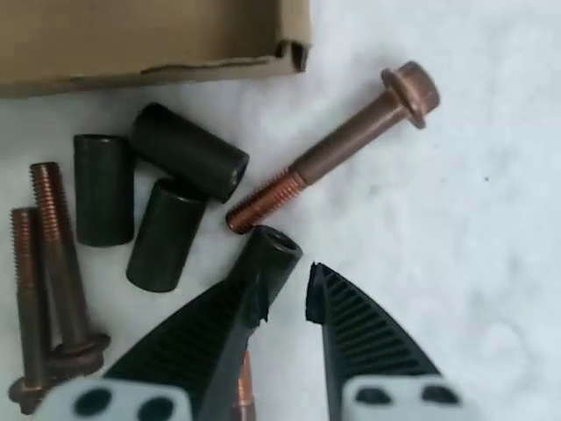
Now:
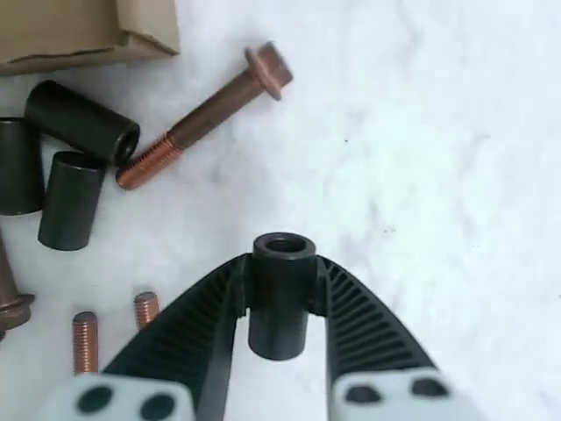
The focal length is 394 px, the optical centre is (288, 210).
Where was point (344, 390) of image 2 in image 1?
on the gripper
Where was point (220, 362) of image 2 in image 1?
on the gripper
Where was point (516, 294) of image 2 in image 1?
out of view
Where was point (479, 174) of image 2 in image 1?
out of view
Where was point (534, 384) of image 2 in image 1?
out of view
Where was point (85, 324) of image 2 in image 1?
hidden
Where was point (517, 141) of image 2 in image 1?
out of view
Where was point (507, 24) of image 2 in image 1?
out of view
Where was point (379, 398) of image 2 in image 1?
on the gripper
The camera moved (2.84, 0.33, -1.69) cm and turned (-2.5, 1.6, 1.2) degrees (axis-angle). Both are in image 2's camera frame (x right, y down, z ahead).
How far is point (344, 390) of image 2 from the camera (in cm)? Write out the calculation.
In image 1: it moves with the camera, so can't triangulate
Depth ≈ 7.6 cm
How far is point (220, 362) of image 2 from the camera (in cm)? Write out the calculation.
In image 1: it moves with the camera, so can't triangulate
Depth ≈ 9.6 cm
